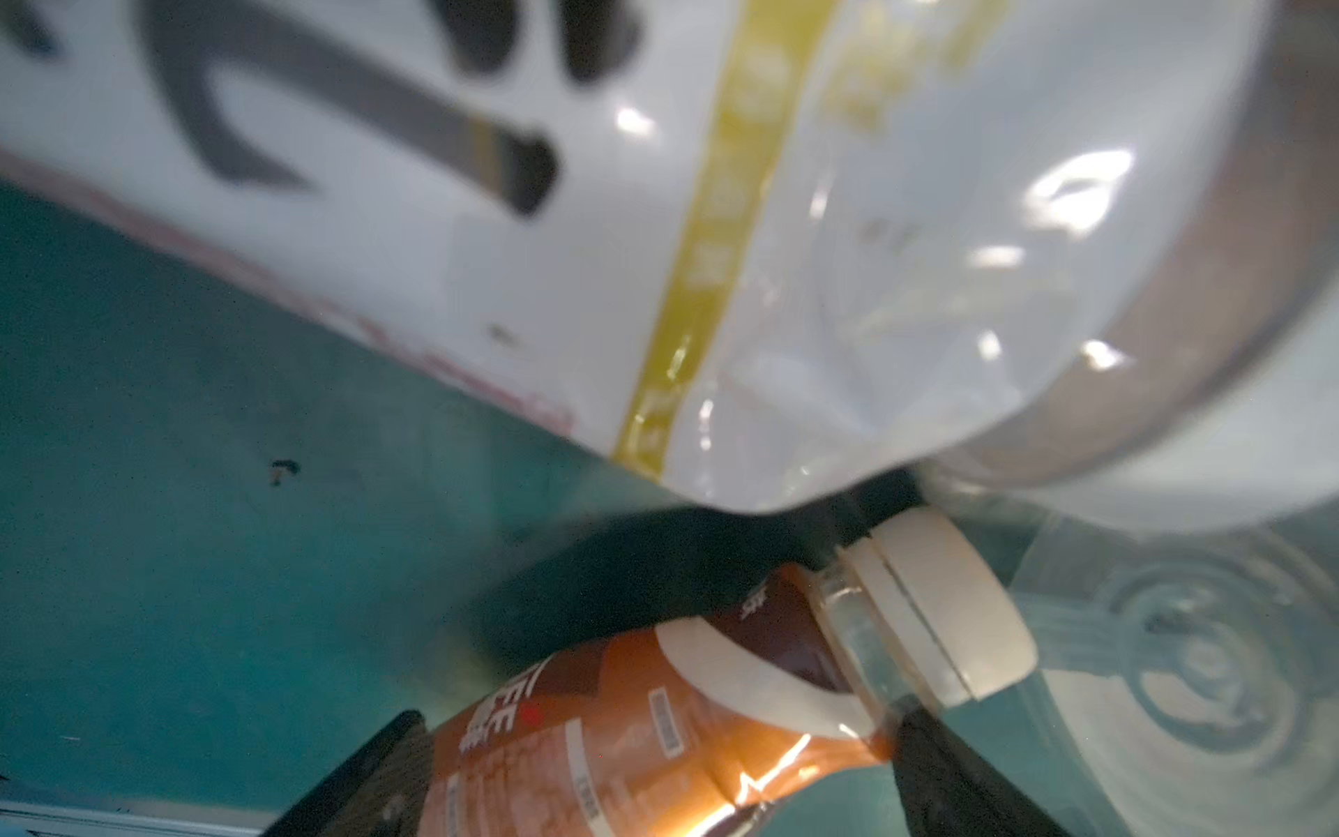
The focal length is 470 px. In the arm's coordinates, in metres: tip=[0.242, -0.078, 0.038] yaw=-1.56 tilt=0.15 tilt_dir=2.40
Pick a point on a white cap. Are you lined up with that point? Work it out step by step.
White cap: pixel (941, 600)
Going straight down, the gripper lands at: (658, 725)
Error right in the image ≈ 0.048 m
Error up in the image ≈ 0.029 m
Image right, in the arm's axes = (cos(yaw), sin(yaw)) = (cos(-1.56), sin(-1.56)) = (0.011, -1.000)
Image up, in the arm's axes = (-sin(yaw), cos(yaw)) = (1.000, 0.011)
Move = error right · image right + error up · image up = 0.048 · (0.011, -1.000) + 0.029 · (1.000, 0.011) = (0.030, -0.048) m
New position = tip + move = (0.242, -0.078) + (0.030, -0.048) = (0.272, -0.126) m
Distance to move = √(0.030² + (-0.048)²) = 0.057 m
Lined up (within 0.02 m)? 0.057 ≥ 0.02, so no
